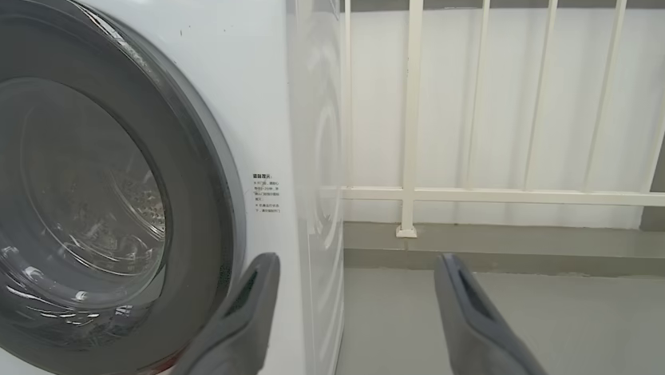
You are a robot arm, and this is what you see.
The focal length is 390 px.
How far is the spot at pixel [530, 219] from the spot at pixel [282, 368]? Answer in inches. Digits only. 49.4
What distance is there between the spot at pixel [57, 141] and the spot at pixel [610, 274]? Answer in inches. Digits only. 58.3
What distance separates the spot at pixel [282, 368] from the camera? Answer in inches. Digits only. 20.3
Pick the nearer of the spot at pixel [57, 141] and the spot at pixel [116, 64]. spot at pixel [116, 64]
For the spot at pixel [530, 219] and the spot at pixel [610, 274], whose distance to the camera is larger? spot at pixel [530, 219]
